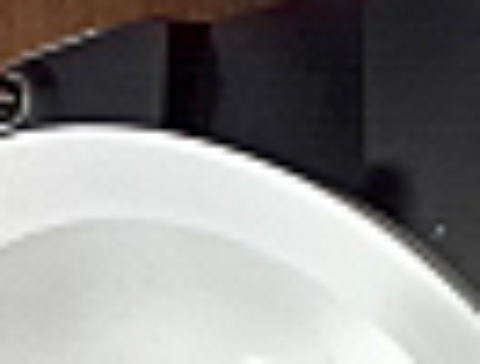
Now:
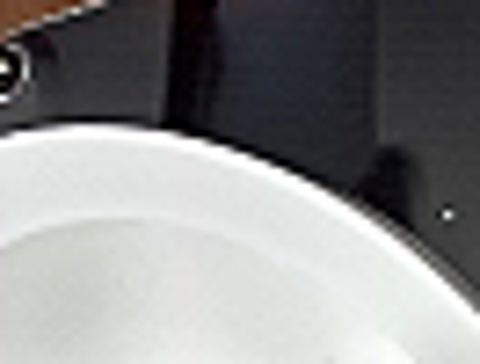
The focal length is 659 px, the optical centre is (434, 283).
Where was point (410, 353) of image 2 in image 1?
moved
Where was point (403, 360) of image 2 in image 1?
moved
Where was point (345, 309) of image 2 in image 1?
moved
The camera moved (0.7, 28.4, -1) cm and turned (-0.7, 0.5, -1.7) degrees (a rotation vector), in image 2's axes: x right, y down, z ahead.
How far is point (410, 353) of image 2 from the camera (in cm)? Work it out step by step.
Same point in image 1: it moved, so can't triangulate
Depth: about 13.9 cm
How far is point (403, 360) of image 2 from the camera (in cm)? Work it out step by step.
Same point in image 1: it moved, so can't triangulate
Depth: about 14.4 cm
